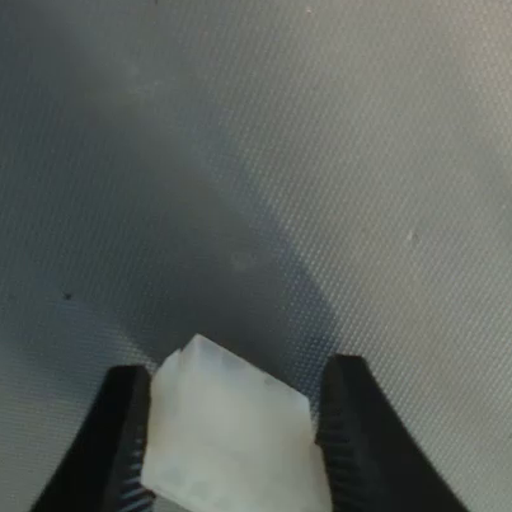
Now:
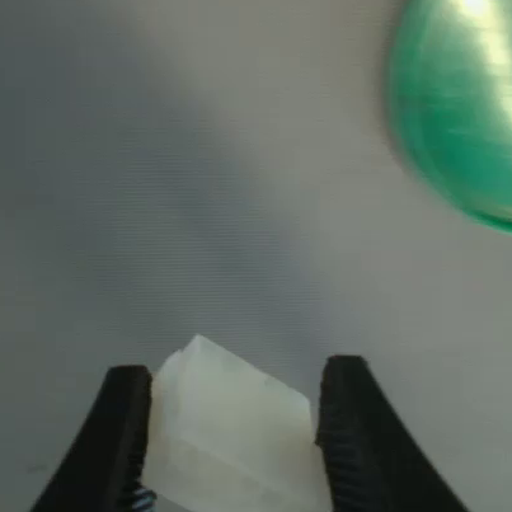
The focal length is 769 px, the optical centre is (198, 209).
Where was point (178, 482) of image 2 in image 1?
moved
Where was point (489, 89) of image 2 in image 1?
out of view
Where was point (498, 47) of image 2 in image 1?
out of view
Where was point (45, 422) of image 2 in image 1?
out of view
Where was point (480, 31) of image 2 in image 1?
out of view
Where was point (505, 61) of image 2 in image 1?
out of view
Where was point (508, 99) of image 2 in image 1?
out of view
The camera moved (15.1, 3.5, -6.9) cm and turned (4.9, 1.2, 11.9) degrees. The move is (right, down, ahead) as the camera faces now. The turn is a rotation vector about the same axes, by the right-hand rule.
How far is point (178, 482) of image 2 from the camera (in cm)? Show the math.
In image 1: it moved, so can't triangulate
Estimated depth ≈ 11.1 cm
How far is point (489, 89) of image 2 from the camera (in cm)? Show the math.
In image 1: out of view, so can't triangulate
Estimated depth ≈ 19.0 cm
